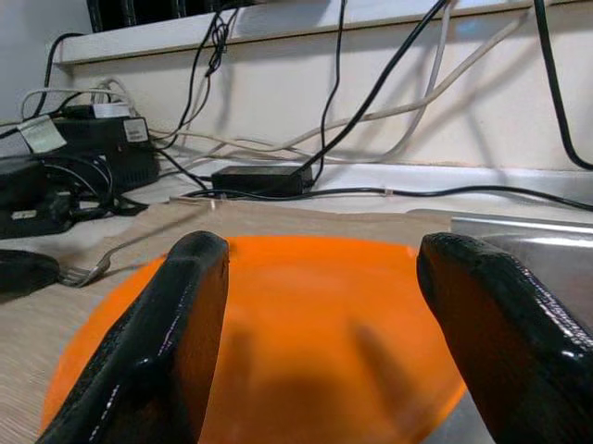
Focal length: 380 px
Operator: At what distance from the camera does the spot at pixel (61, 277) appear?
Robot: 0.287 m
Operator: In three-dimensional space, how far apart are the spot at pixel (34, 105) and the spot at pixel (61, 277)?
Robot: 0.517 m
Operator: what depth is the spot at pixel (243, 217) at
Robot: 0.410 m
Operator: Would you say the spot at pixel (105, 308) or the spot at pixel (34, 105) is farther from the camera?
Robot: the spot at pixel (34, 105)
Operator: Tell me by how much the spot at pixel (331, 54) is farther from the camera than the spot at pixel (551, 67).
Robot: 0.161 m
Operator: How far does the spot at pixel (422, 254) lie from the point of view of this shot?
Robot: 0.102 m
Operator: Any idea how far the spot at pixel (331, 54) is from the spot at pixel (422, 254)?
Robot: 0.426 m
